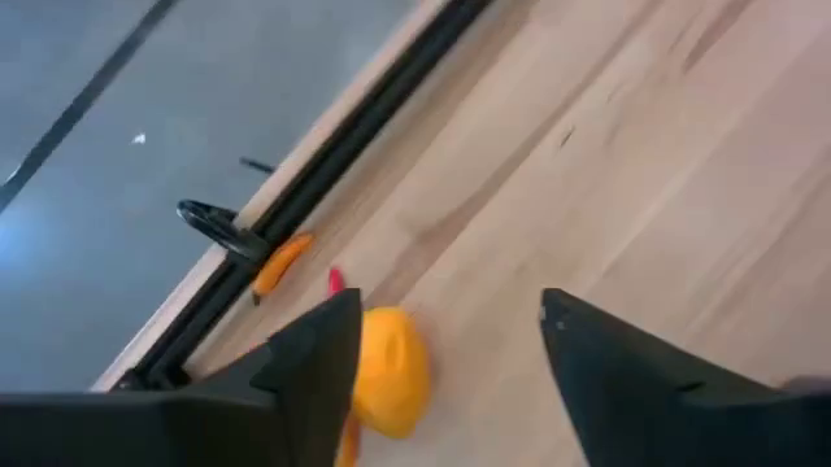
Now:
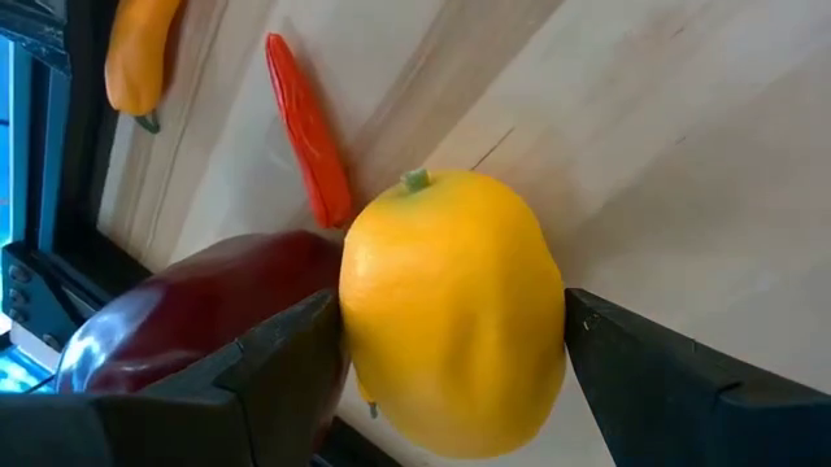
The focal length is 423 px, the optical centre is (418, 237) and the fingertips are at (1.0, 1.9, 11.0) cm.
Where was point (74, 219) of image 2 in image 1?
[174, 361]
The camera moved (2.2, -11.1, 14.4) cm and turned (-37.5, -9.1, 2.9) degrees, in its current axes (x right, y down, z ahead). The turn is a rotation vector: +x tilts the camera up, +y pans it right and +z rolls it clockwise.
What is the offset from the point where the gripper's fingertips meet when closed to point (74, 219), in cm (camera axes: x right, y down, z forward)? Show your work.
Match in image 1: (174, 361)
Lens distortion: small
With the camera's turn undone = (174, 361) rotated by (37.5, 9.1, -2.9) degrees = (253, 85)
Disparity in x = 253 - 74 = 179 px
Pixels from centre = 253 - 418 = -165 px
Depth = (focal length * move right - pixels from centre * move ahead) / disparity = (423 * 2.2 - (-165) * 14.4) / 179 = (930.6 - (-2376)) / 179 = 3306.6 / 179 = 18.5 cm
Right of the camera ≈ -15.3 cm
Down from the camera ≈ -0.8 cm
Offset = (right, down, depth) - fingertips = (-15.3, -0.8, 18.5) - (1.0, 1.9, 11.0) = (-16.3, -2.7, 7.5) cm
If I closed now, would that point be between the fingertips? no
